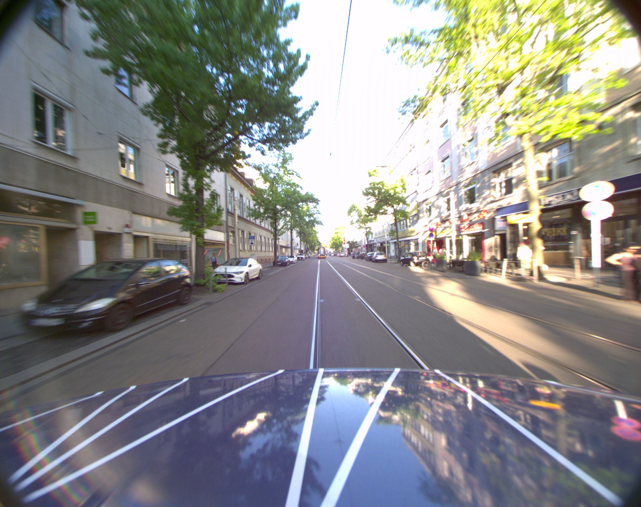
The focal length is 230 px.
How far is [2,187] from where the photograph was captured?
6789mm

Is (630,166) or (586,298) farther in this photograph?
(630,166)

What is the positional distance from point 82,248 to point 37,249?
4.66 feet

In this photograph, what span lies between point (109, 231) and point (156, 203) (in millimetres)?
3608

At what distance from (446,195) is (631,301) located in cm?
2016

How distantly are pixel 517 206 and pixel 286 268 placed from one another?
67.1 ft

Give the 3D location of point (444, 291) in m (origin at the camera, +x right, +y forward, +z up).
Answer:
(4.83, 8.86, -1.37)

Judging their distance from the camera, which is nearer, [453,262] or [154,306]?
[154,306]

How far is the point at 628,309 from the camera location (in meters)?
5.88

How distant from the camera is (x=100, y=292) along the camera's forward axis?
5.12m

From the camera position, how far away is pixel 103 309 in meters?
4.87

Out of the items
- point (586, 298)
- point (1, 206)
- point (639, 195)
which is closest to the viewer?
point (586, 298)

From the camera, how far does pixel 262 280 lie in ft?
50.2

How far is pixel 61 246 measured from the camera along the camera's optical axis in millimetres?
8818

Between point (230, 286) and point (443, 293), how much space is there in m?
10.5

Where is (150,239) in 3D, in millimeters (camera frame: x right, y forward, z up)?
(-9696, 12783, 947)

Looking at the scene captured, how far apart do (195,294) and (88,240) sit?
4.95m

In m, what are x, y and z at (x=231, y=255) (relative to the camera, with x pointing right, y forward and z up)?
(-10.04, 24.92, 0.09)

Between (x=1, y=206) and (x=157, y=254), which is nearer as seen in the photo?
(x=1, y=206)

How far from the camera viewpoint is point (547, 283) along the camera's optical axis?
31.5 feet

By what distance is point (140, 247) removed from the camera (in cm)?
1254

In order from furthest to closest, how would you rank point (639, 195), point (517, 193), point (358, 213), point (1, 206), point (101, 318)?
point (358, 213), point (517, 193), point (639, 195), point (1, 206), point (101, 318)

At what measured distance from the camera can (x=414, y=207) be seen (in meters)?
31.7
